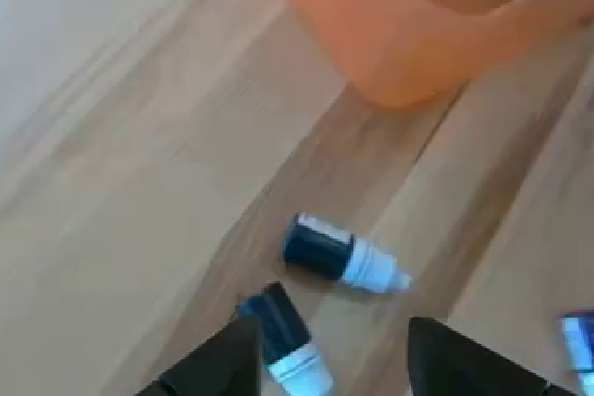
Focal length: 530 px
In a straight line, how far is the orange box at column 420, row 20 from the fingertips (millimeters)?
Looks like 131 mm.
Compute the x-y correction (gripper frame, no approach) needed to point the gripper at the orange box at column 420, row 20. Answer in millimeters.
Move the gripper 33 mm to the right and 70 mm up.
